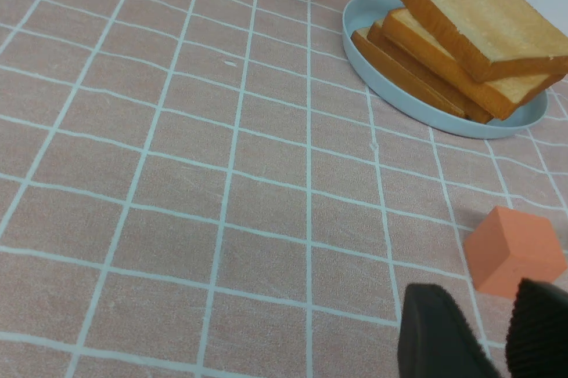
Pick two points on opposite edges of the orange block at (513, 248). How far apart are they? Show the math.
Physical span ~ 5.1 cm
Edge pixels: (468, 267), (554, 231)
Span in pixels = sqrt((554 - 468)**2 + (267 - 231)**2) = 93 px
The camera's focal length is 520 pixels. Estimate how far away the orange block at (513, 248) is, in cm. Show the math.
Depth = focal length * physical span / span in pixels = 520 * 5.1 / 93 = 28.5 cm
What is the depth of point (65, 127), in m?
0.305
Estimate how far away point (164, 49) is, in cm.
40.1
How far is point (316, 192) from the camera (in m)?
0.342
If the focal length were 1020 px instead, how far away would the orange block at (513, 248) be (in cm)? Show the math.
Depth = focal length * physical span / span in pixels = 1020 * 5.1 / 93 = 55.9 cm
